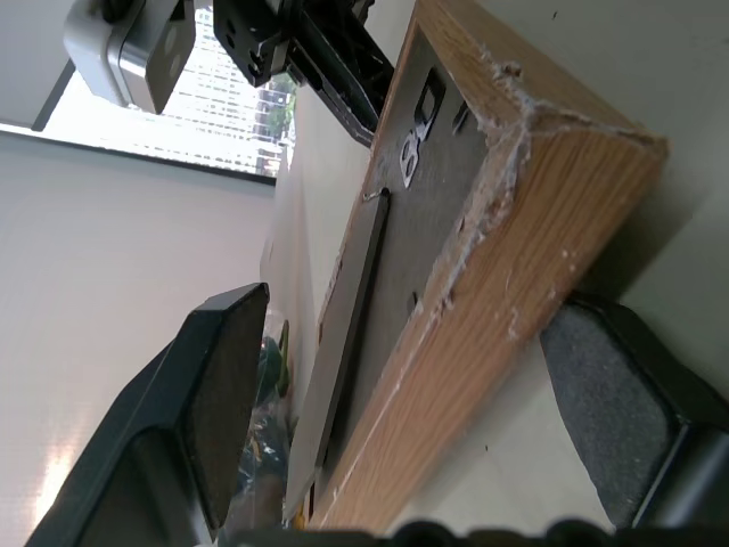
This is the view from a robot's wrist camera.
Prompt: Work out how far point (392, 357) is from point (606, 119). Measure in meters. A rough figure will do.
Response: 0.06 m

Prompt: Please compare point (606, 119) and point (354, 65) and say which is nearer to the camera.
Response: point (606, 119)

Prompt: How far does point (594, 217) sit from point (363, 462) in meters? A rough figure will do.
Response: 0.08 m

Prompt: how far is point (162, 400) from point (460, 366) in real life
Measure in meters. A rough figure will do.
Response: 0.05 m

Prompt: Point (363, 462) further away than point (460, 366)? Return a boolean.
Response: true

